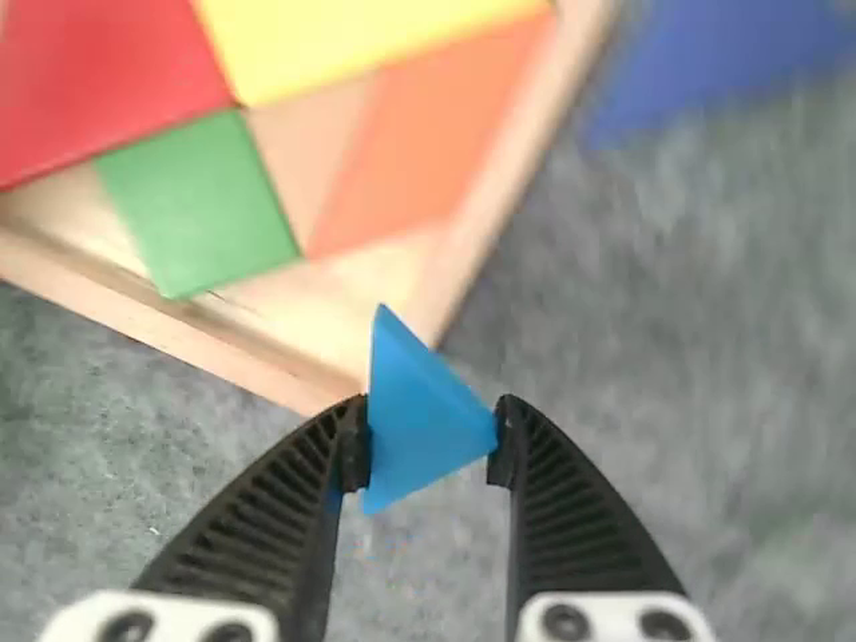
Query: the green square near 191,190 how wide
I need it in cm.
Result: 3.7
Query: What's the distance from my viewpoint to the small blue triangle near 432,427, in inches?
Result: 4.6
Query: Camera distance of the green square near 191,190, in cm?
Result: 14.5
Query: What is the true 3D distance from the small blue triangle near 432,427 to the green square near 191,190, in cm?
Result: 8.1
